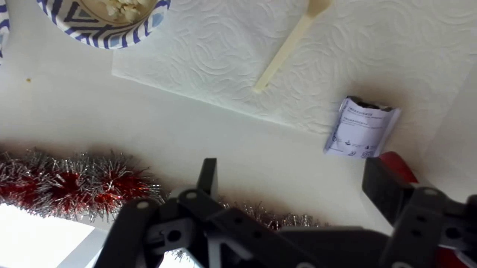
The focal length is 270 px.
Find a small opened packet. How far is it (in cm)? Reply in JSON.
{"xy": [361, 130], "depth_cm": 28.6}
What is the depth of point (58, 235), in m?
0.440
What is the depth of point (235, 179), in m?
0.349
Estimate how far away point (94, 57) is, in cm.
31.7
